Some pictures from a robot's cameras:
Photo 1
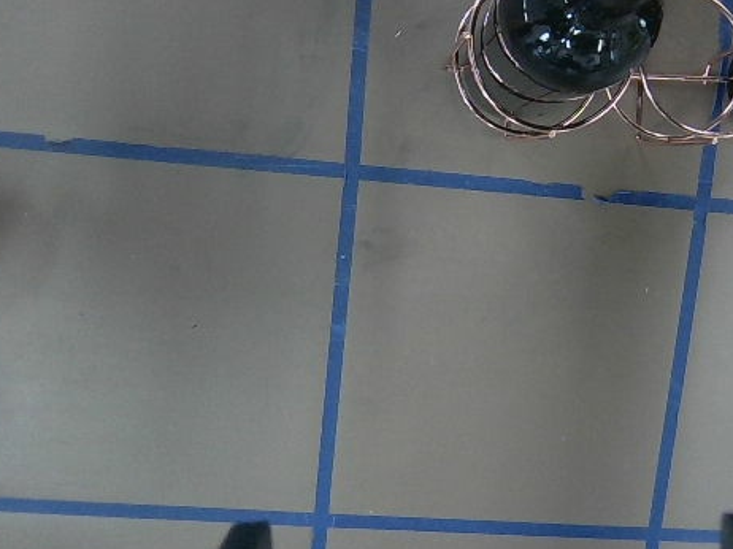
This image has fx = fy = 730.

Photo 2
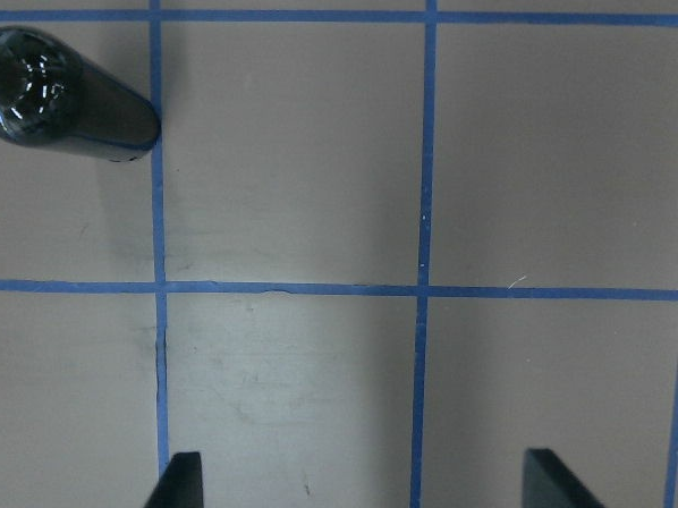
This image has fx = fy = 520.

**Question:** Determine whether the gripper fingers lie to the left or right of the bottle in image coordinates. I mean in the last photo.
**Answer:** Right

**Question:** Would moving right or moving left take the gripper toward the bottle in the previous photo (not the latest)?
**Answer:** Right

